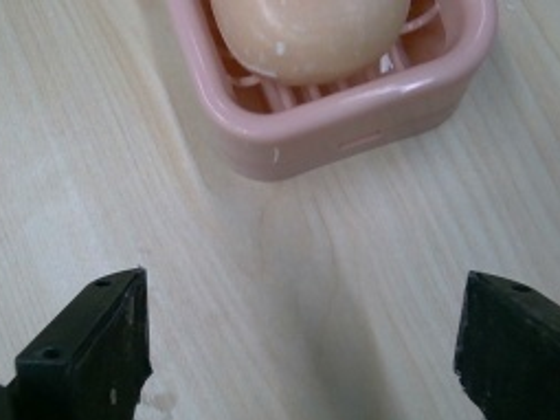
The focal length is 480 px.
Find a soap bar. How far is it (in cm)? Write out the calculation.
Location: (304, 40)
Endpoints: (227, 42), (394, 42)
Apparent size = 394 − 227 = 167 px
Actual size ≈ 4.5 cm
Distance from the camera = focal length × actual size ÷ apparent size = 480 × 4.5 ÷ 167 = 12.9 cm
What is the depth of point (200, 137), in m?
0.165
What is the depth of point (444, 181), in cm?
15.6
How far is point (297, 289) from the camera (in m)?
0.156
